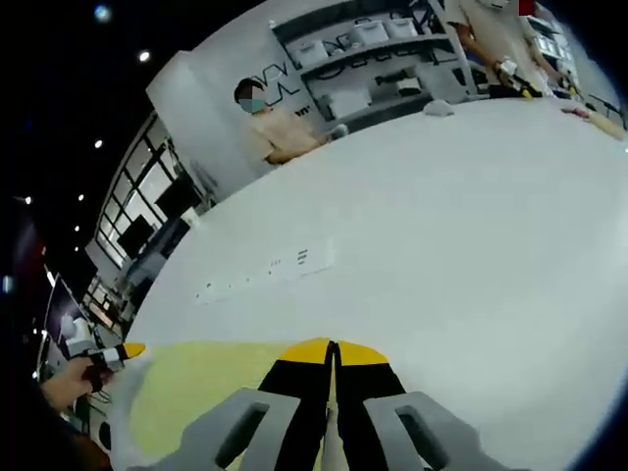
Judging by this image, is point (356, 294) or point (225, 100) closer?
point (356, 294)

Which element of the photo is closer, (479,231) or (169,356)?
(479,231)

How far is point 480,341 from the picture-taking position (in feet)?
0.352

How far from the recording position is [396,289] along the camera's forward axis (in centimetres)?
17.9

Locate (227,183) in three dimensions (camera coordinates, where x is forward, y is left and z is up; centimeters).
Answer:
(223.5, 117.8, 74.5)

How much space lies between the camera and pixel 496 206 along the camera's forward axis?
18.0 centimetres

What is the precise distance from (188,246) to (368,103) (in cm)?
188.1

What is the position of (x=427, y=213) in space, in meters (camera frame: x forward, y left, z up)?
(0.230, -0.125, 0.038)

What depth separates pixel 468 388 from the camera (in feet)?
0.292

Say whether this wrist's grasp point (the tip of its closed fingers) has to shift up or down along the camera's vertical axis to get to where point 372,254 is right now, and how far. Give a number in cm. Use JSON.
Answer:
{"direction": "up", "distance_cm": 4.4}

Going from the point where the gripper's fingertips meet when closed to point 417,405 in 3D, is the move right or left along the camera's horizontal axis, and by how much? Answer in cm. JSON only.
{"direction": "right", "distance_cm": 1.9}

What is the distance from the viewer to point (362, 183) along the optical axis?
0.362 metres

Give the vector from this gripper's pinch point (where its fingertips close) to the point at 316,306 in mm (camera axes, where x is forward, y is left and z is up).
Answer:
(80, 20, -9)

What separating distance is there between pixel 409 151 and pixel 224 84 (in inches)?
97.40

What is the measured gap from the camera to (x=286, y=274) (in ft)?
0.884

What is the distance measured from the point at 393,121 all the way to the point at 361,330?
73.4 cm

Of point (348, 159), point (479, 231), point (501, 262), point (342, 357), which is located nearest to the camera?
point (342, 357)

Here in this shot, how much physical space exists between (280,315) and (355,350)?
0.480 ft

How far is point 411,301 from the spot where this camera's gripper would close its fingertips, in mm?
73

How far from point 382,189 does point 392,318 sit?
21.8 centimetres

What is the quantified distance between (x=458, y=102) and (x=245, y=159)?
225.9 cm

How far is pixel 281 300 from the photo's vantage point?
0.777 ft

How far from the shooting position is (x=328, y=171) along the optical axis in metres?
0.488

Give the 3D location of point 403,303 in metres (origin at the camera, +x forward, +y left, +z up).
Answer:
(0.166, -0.068, -0.051)

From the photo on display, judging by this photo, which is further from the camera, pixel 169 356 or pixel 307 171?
pixel 307 171

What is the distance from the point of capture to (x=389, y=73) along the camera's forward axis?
1.670 meters

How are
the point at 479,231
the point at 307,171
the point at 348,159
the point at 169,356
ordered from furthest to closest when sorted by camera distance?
the point at 307,171
the point at 348,159
the point at 169,356
the point at 479,231
